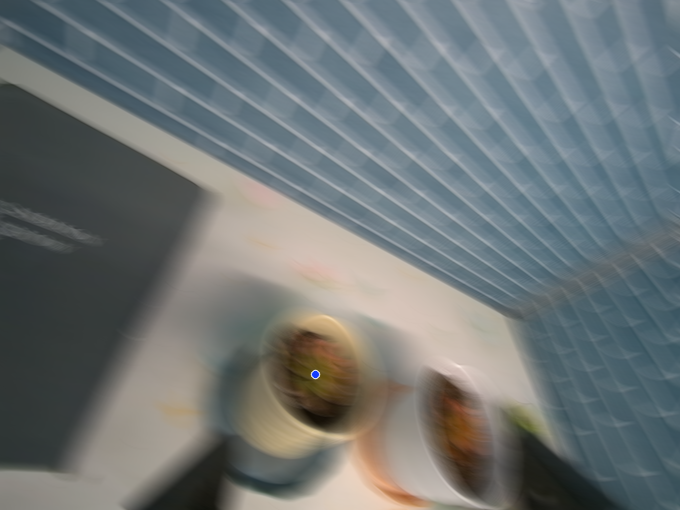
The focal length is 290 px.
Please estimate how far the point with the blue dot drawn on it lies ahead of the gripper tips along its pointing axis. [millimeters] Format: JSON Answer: {"answer_mm": 124}
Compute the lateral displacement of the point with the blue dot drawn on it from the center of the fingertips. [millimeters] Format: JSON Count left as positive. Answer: {"left_mm": 52}
